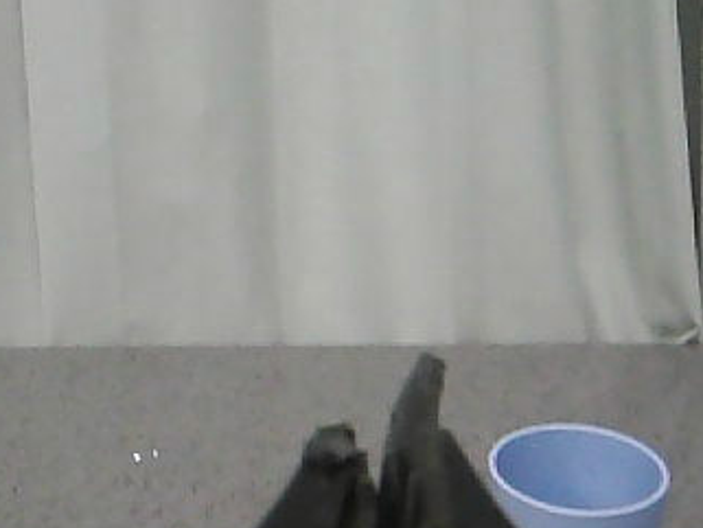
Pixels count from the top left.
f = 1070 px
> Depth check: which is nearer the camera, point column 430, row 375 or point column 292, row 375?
Point column 430, row 375.
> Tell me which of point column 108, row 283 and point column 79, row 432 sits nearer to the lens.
Point column 79, row 432.
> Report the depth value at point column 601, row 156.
About 831 mm.
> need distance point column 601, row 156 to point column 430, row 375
About 714 mm.
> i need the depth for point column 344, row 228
About 848 mm.
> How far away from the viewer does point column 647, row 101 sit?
About 799 mm.
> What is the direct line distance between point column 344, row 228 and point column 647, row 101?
About 251 mm.
